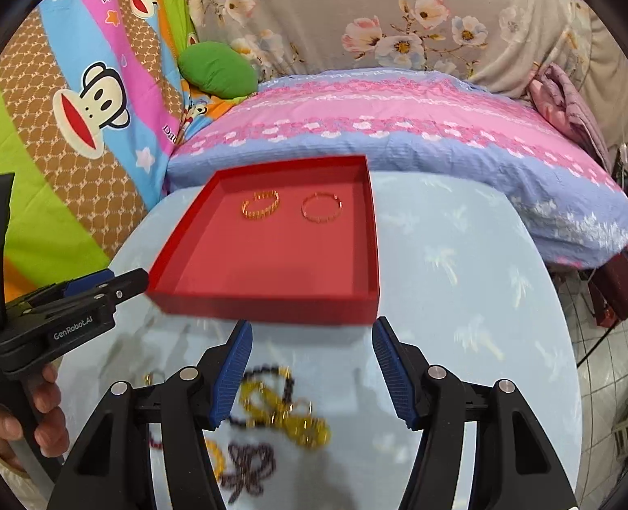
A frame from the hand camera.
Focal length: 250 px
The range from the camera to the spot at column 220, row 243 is 33 cm.
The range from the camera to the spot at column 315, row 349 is 21 cm.
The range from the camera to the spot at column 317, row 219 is 32 cm.
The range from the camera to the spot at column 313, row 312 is 20 cm.
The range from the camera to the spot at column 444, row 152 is 37 cm.
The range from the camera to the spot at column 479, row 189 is 33 cm.
